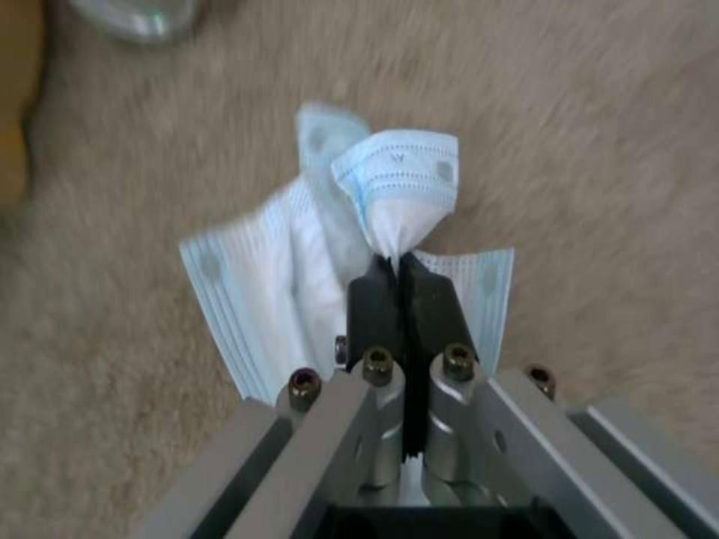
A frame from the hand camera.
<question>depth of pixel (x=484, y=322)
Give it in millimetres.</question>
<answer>134 mm.</answer>
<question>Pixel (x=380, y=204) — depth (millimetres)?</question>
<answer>134 mm.</answer>
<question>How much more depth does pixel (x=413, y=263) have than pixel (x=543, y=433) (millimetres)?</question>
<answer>61 mm.</answer>
